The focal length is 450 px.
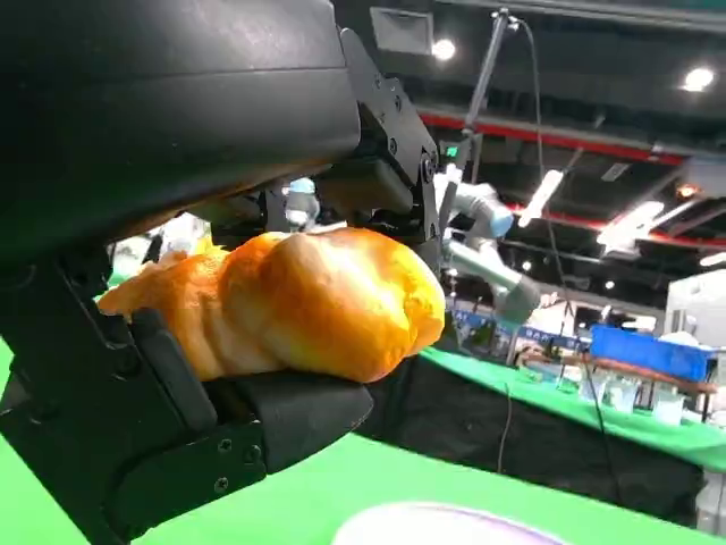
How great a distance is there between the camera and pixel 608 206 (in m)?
6.039

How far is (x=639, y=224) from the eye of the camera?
19.457 feet

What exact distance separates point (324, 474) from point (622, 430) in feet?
2.452

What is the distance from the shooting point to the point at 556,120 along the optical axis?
4.683 metres

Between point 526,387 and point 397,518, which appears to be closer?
point 397,518

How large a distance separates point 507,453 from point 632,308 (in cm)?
622.3

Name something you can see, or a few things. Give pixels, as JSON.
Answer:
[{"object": "bread", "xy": [307, 300]}]

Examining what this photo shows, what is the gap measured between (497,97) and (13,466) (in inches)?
206.85

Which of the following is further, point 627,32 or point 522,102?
point 522,102

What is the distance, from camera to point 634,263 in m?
6.188

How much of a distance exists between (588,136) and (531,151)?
4.382 feet

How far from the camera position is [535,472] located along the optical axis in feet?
2.982

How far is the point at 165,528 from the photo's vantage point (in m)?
0.241

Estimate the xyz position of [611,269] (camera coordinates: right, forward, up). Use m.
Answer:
(3.416, 6.257, 0.064)

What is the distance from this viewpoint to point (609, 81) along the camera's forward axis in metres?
3.933

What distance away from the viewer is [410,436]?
3.151 ft

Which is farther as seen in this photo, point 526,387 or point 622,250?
point 622,250

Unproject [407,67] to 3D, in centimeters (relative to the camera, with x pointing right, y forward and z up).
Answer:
(39.3, 454.3, 211.6)
